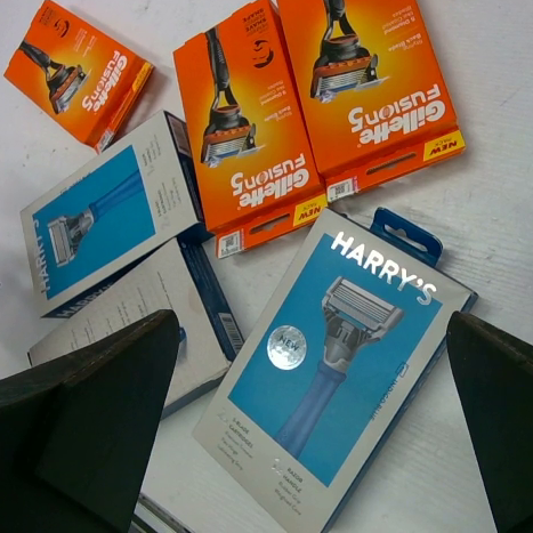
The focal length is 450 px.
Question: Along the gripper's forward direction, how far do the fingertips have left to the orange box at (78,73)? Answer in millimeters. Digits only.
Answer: 344

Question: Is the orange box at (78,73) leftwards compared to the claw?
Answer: Yes.

